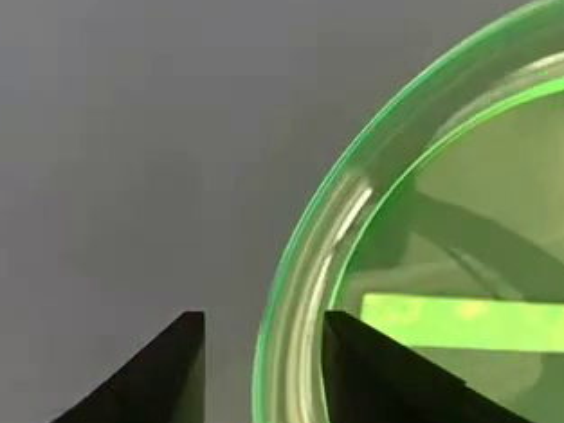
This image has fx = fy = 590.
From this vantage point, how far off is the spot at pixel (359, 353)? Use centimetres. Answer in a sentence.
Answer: The z-distance from the camera to the spot at pixel (359, 353) is 8.8 centimetres.
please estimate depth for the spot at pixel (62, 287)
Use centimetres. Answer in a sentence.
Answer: Along the camera's viewing axis, the spot at pixel (62, 287) is 12.4 centimetres out.
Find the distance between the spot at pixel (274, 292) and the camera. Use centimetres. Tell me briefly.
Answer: The depth of the spot at pixel (274, 292) is 13.7 centimetres.
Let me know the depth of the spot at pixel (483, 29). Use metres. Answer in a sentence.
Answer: The camera is separated from the spot at pixel (483, 29) by 0.134 metres.
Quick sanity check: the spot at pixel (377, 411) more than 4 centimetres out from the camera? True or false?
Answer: True
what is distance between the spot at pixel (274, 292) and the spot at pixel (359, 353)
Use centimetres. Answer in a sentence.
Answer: The vector from the spot at pixel (274, 292) to the spot at pixel (359, 353) has a length of 5.1 centimetres.
